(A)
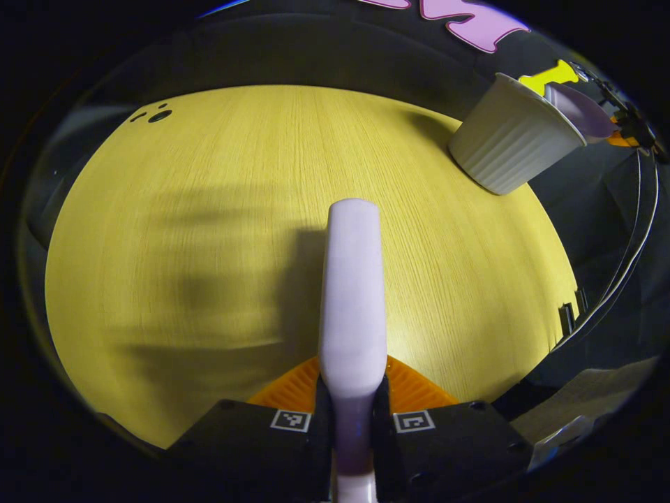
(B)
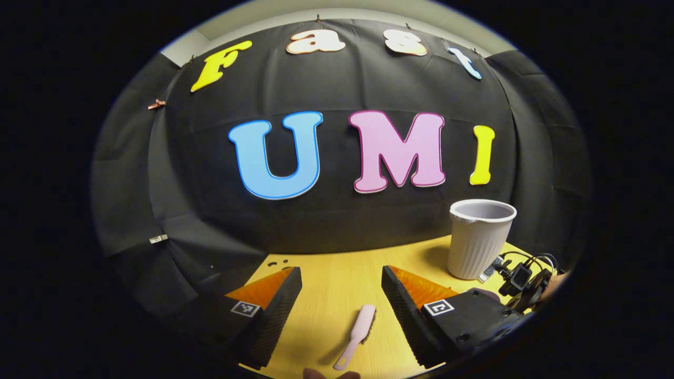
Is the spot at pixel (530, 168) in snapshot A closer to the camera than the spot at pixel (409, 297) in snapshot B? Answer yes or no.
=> No
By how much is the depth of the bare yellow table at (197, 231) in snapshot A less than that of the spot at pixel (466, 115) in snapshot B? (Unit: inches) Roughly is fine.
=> 10 inches
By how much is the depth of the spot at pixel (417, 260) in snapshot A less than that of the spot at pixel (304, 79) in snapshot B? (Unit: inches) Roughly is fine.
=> 8 inches
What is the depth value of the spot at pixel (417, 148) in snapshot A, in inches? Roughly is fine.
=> 11 inches
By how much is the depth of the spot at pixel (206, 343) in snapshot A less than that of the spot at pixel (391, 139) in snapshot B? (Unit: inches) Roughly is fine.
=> 13 inches
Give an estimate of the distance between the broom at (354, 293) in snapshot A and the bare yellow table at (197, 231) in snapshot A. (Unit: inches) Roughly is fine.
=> 6 inches
